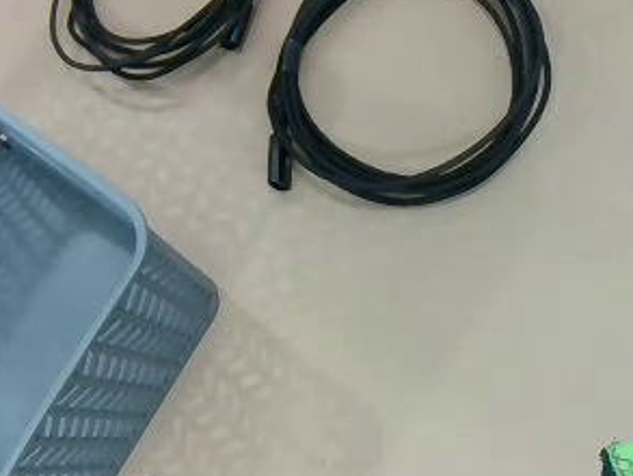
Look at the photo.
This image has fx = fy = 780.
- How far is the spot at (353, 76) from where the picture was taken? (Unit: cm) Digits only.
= 46.9
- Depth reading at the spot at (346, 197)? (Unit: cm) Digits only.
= 45.0
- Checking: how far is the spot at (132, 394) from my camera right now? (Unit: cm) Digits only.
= 39.8
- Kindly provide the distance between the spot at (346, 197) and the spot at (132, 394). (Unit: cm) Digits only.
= 16.4
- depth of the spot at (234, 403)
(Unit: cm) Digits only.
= 43.3
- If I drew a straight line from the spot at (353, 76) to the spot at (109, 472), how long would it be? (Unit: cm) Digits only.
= 27.5
